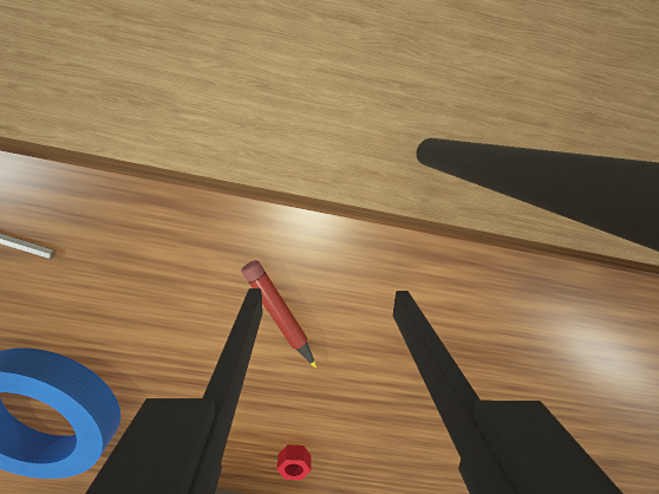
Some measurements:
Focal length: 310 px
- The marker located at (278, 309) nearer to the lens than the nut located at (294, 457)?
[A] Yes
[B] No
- A
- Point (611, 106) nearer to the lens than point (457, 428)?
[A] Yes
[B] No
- B
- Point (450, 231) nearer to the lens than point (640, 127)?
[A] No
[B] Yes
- B
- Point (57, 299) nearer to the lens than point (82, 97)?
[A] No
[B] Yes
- B
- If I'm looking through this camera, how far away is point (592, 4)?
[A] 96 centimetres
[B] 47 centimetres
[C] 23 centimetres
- A
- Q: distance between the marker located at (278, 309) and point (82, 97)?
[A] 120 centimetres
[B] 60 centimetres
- A
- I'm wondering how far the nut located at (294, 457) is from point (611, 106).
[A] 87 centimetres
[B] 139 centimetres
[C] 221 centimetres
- B
